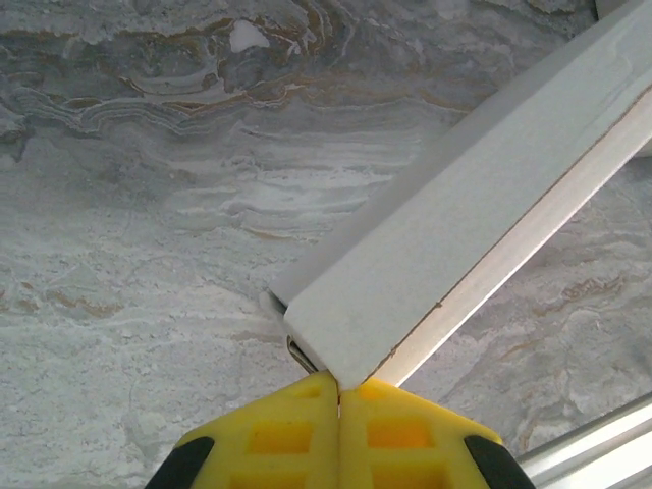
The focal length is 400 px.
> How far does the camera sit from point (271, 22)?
0.228 meters.
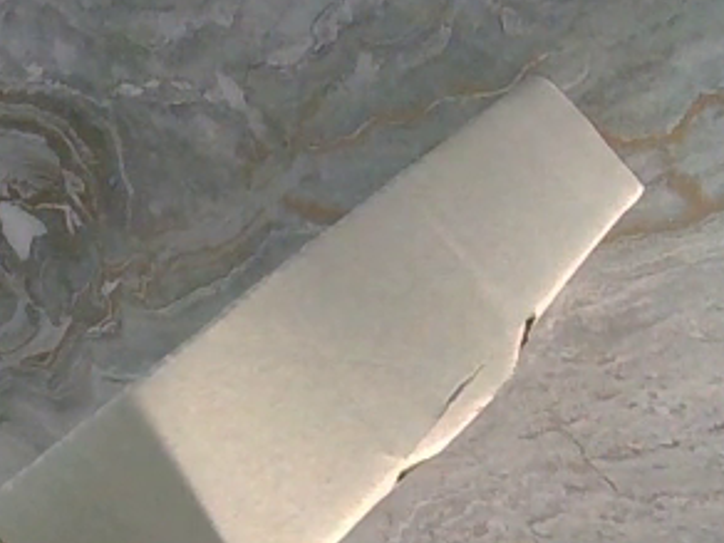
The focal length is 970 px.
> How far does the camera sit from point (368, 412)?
0.109 meters.
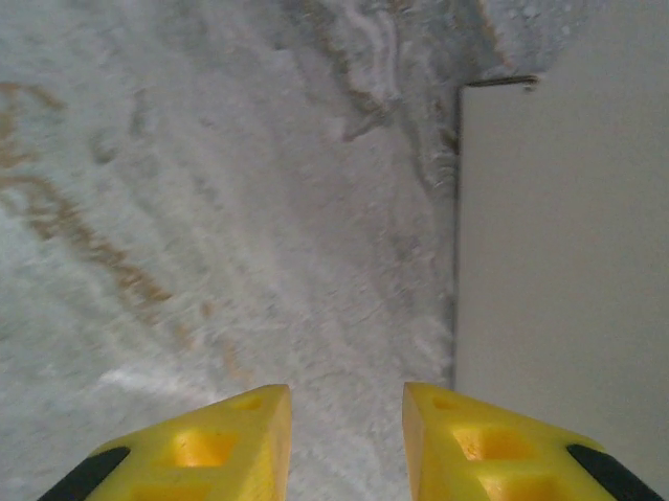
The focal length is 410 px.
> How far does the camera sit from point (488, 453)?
0.071 meters.
